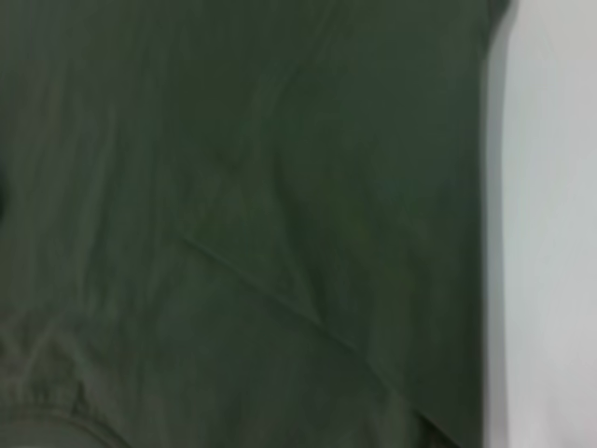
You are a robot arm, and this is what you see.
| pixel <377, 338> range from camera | 261 mm |
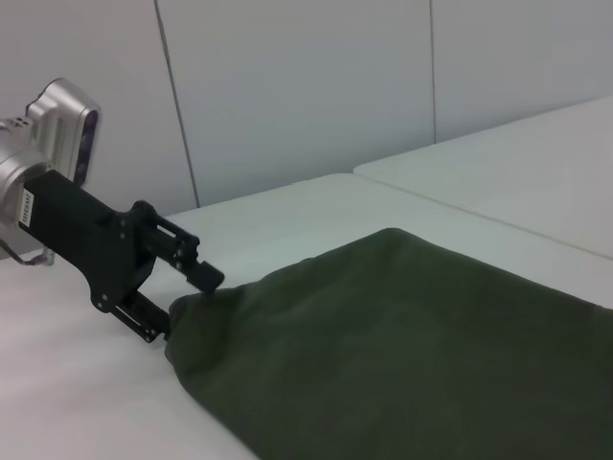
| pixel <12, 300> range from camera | 548 mm |
